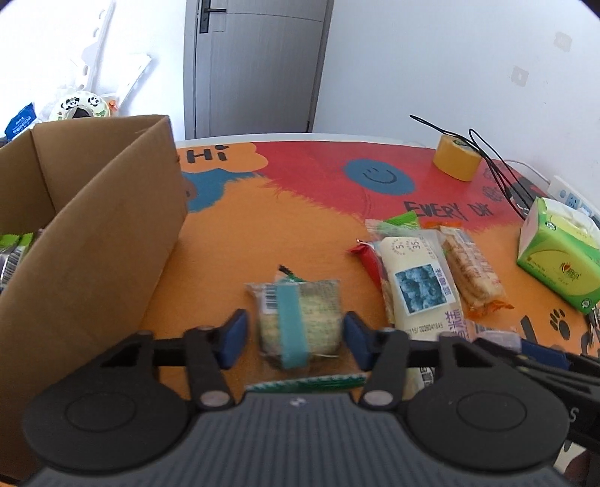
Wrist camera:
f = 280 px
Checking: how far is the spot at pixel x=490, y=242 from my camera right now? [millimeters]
273 mm.
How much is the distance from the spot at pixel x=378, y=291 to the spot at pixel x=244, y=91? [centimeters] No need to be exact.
174 cm.
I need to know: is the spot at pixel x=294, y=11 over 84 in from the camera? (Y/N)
N.
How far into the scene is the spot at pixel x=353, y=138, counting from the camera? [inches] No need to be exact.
17 in.
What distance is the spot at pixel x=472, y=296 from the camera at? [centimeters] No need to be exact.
19 cm.
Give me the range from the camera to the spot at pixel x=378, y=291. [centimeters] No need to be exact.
20 cm.
